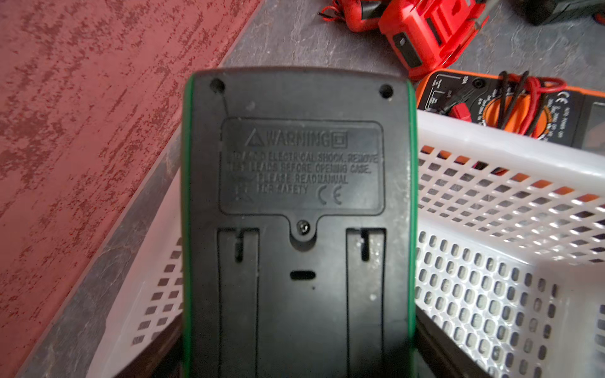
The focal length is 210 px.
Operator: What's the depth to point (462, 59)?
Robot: 9.6 in
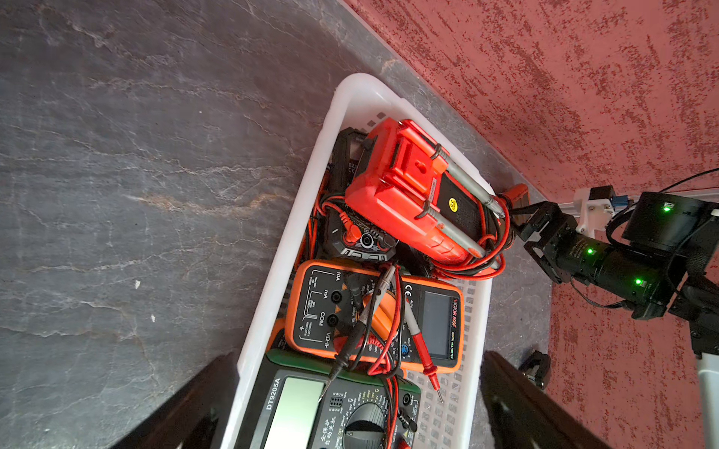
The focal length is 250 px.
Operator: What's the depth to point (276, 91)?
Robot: 10.9 in
